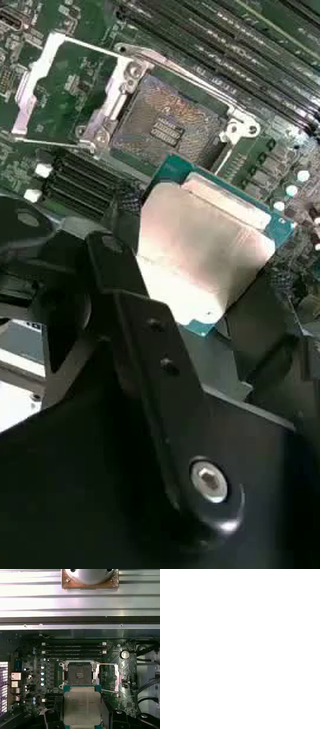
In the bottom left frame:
**depth of point (109, 610)
A rough figure will do.**
Approx. 37cm.

**Tell me the distance between the camera and the cpu cover at (117, 679). A rough figure will do.**
Approx. 28cm.

**Find the distance between the cpu cover at (117, 679) and the thin locking lever at (108, 664). A rough figure will do.**
Approx. 6cm.

**Determine the distance from point (159, 651) to point (5, 594). A rough figure will do.**
Approx. 44cm.

**For this image, determine the depth of point (131, 672). A rough figure will do.**
Approx. 33cm.

